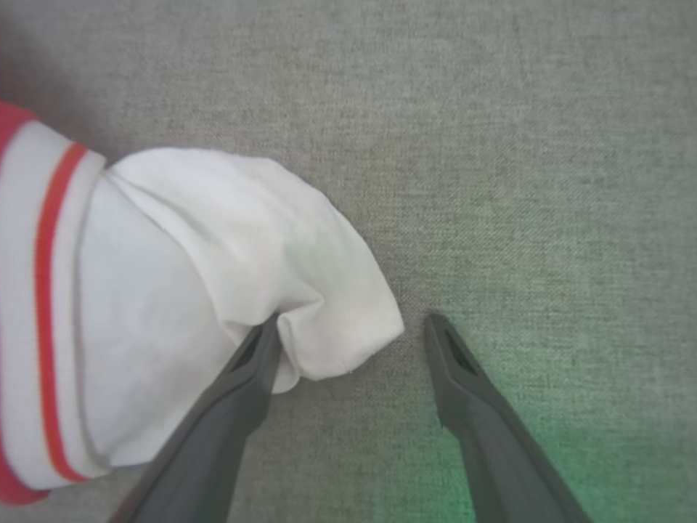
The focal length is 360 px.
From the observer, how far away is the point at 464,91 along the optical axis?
0.110 m

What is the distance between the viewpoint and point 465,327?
9.5 centimetres

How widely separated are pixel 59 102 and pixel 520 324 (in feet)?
0.553

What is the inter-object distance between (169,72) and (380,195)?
0.283 ft

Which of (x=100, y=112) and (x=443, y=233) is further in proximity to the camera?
(x=100, y=112)

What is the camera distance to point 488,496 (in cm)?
6.4

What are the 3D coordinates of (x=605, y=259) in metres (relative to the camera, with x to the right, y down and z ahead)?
(0.069, 0.000, 0.095)

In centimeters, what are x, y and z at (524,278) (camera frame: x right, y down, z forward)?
(4.7, 0.5, 9.6)

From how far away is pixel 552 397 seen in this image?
8.9cm

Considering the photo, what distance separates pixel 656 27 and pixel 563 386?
120 mm

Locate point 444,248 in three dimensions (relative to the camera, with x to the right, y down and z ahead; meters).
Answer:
(0.027, -0.003, 0.099)

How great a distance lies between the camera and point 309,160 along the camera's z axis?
108 mm

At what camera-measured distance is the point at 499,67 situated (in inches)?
4.36

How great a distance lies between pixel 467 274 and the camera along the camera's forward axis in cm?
9.7

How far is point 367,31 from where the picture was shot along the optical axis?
4.63 inches

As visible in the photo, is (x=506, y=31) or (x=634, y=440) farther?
(x=506, y=31)

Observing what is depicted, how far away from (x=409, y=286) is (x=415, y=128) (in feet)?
0.157

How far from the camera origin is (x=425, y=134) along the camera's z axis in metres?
0.107

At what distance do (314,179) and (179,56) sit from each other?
0.228 feet

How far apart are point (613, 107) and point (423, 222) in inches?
2.67

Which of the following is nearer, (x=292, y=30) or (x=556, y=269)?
(x=556, y=269)
